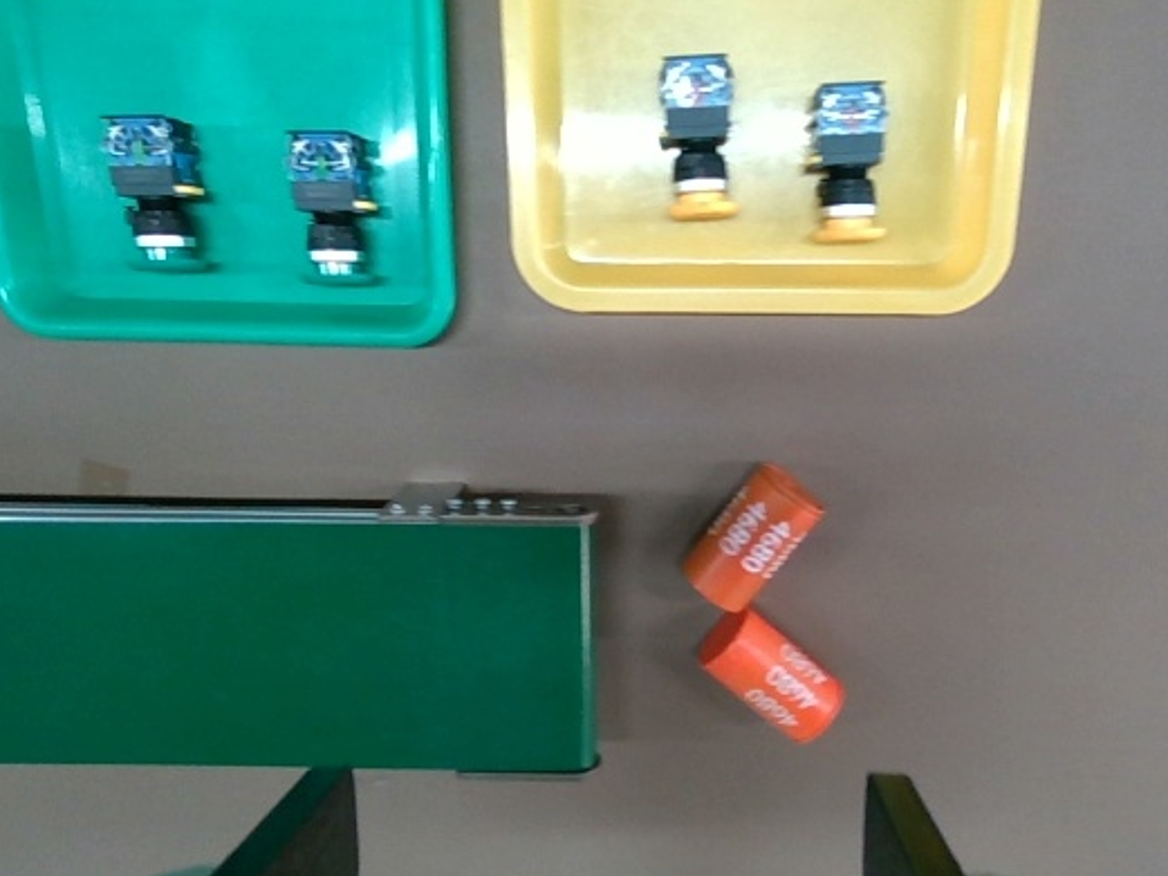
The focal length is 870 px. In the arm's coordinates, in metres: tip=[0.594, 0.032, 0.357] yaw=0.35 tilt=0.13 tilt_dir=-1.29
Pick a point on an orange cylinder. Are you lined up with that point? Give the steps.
Orange cylinder: pixel (772, 509)
Where the gripper would land: (656, 429)
Offset right in the picture ≈ 0.065 m
Offset up in the picture ≈ -0.040 m
Picture right, in the arm's axes = (cos(yaw), sin(yaw)) = (cos(0.35), sin(0.35)) = (0.939, 0.343)
Picture up, in the arm's axes = (-sin(yaw), cos(yaw)) = (-0.343, 0.939)
Move = offset right × picture right + offset up × picture up = 0.065 × (0.939, 0.343) + (-0.040) × (-0.343, 0.939) = (0.075, -0.015) m
Goal = tip + move = (0.594, 0.032) + (0.075, -0.015) = (0.669, 0.017) m
Length of the move = √(0.075² + (-0.015)²) = 0.076 m
Lined up (within 0.02 m)? 0.076 ≥ 0.02, so no
